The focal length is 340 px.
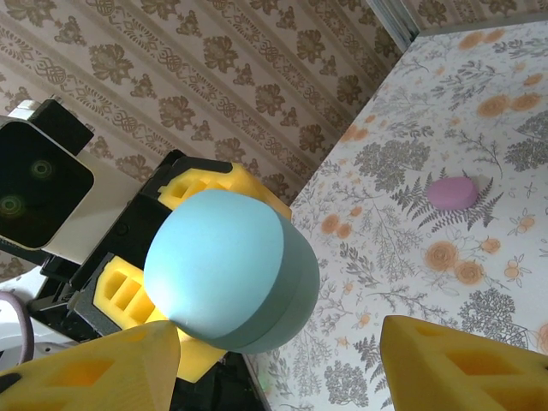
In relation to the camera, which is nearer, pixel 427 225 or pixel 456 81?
pixel 427 225

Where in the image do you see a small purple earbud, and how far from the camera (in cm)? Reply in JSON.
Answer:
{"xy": [452, 193], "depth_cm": 42.6}

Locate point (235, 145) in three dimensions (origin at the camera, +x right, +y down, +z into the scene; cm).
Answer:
(-8.9, -12.9, 71.7)

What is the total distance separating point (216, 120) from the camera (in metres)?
0.685

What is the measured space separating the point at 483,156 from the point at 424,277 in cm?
18.6

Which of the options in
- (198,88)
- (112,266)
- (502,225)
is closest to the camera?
(112,266)

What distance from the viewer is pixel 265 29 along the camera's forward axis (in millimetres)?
660

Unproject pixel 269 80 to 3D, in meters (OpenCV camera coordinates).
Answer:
(-0.015, -0.262, 0.698)

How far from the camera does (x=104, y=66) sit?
1.902 ft

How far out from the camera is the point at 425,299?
0.408 m

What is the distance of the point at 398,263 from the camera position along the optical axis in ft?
1.510

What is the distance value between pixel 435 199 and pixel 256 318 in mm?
418

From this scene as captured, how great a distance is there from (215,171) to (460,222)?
0.387 meters

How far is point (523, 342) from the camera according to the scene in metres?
0.316

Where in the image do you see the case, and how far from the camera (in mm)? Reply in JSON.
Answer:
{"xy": [227, 270], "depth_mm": 88}

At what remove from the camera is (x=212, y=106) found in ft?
2.212

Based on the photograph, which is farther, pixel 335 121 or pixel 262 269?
pixel 335 121

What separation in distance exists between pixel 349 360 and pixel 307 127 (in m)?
0.507

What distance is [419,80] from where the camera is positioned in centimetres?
63.1
